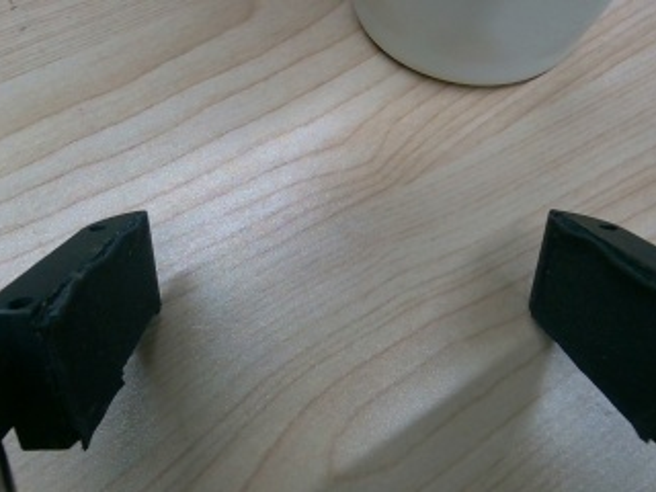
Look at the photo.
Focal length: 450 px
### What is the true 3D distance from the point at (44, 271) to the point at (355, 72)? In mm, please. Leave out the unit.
95

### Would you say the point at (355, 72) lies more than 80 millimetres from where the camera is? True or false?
true

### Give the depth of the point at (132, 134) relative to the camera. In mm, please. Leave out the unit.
114

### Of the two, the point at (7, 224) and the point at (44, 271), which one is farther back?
point at (7, 224)

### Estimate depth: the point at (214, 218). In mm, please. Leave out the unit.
105

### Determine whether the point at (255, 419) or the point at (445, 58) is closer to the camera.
point at (255, 419)

